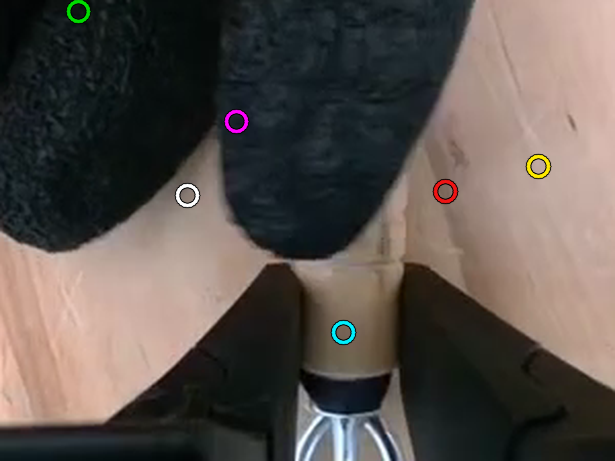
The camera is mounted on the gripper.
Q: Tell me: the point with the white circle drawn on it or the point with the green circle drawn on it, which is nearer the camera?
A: point with the green circle drawn on it
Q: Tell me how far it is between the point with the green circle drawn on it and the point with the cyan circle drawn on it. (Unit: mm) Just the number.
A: 57
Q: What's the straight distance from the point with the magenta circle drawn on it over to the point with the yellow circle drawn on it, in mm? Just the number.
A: 55
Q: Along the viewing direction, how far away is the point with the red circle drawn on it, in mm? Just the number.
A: 104
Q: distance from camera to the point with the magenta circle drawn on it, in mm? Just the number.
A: 70
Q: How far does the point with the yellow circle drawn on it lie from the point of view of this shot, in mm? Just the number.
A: 104
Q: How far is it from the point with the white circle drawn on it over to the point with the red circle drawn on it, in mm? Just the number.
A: 41
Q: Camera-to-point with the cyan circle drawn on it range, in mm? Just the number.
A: 97
